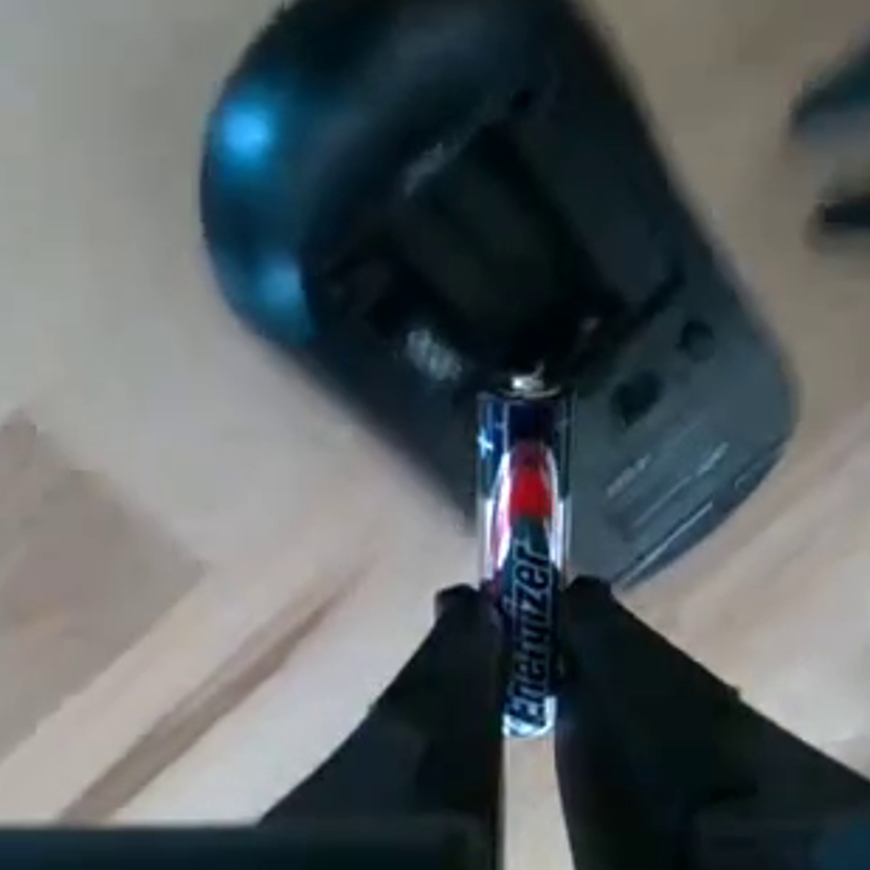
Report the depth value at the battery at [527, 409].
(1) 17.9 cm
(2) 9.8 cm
2
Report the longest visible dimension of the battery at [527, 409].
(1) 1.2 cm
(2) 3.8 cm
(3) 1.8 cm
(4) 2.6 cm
2
